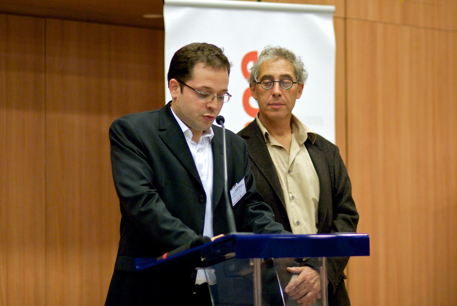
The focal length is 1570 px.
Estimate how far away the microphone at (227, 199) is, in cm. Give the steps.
Opposite edges: (219, 115), (232, 233)
True size across the line of sight ≈ 32.0 cm
Size in pixels = sqrt((232 - 219)^2 + (233 - 115)^2) = 119 px
Distance = focal length * true size / size in pixels = 1570 * 32.0 / 119 = 422.2 cm
